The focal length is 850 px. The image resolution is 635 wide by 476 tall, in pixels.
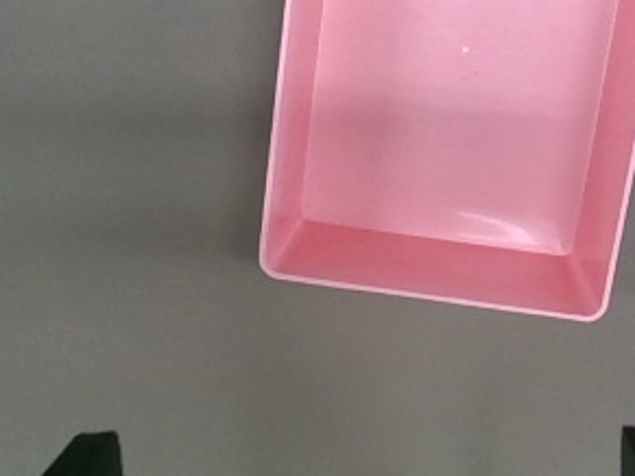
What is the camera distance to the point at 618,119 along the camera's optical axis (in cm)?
57.2

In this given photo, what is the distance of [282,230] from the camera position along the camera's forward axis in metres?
0.628

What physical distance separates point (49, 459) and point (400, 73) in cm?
46.0

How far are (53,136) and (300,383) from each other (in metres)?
0.284

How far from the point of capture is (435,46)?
62.5cm

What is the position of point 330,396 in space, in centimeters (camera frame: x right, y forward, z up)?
(1.3, 73.5, -13.1)

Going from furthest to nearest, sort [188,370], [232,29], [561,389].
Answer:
[188,370] > [561,389] > [232,29]

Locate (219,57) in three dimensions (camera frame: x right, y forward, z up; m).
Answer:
(-0.075, 0.653, 0.139)

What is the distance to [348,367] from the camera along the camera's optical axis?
724 millimetres

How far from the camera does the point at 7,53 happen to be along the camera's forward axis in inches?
26.71

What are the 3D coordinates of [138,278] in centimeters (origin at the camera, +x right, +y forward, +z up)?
(-14.4, 72.5, -3.1)

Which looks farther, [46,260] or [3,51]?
[46,260]

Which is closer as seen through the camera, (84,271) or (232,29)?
(232,29)

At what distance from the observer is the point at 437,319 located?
698mm

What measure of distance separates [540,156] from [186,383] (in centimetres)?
35.3

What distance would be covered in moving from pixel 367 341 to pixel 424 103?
0.205 metres

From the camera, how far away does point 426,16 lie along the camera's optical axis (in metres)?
0.618

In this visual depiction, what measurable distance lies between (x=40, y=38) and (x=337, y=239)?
0.277 meters

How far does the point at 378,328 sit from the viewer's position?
0.708 meters

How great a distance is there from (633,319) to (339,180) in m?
0.264

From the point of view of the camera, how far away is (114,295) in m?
0.734

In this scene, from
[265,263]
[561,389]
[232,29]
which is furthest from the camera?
[561,389]

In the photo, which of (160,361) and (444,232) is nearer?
(444,232)
